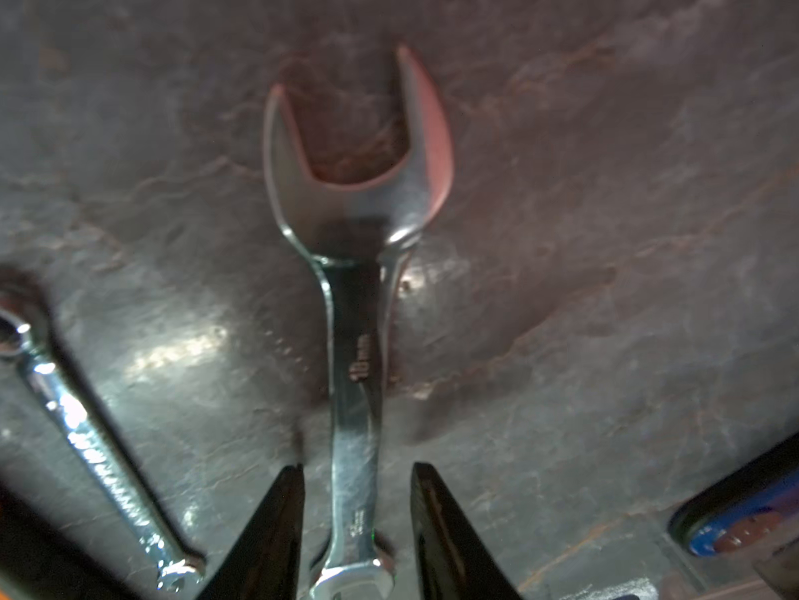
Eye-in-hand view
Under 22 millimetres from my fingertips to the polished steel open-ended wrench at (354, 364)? no
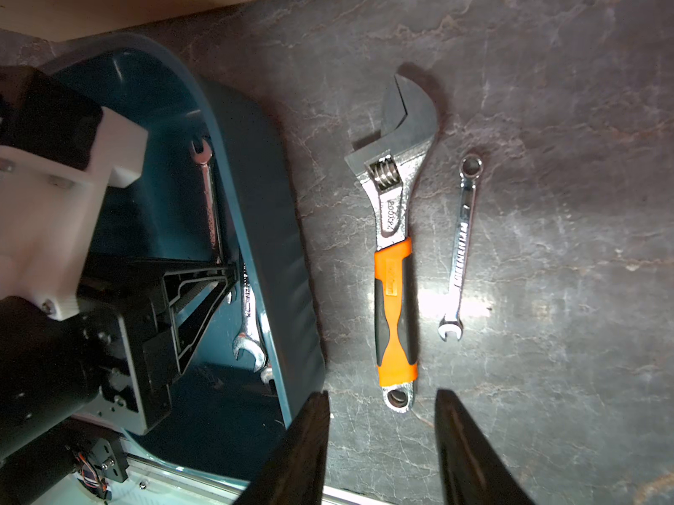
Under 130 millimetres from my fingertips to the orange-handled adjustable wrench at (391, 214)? yes
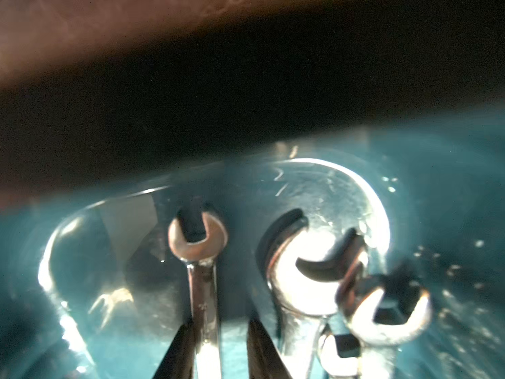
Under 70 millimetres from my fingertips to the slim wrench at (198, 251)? yes
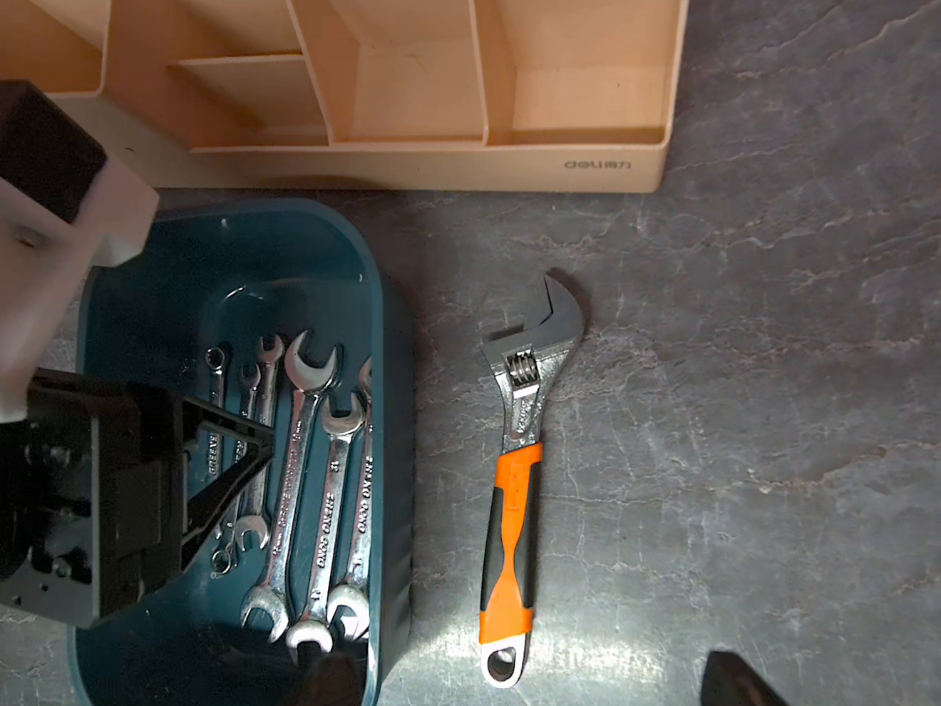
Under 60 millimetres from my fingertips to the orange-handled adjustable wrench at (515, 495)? no
